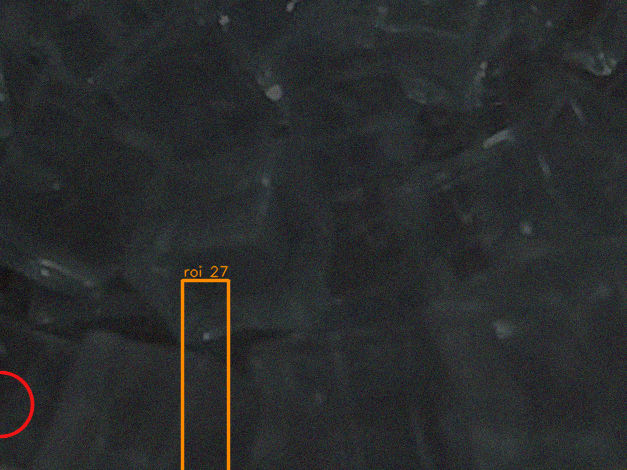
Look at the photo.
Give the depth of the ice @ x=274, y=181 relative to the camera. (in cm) 16.4
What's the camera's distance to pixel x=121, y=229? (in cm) 16.1
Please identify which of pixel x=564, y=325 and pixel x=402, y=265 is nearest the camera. pixel x=564, y=325
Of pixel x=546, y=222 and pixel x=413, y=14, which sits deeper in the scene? pixel x=413, y=14
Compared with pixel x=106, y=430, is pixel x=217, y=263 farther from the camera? yes
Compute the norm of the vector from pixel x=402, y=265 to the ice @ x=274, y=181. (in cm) 2.3
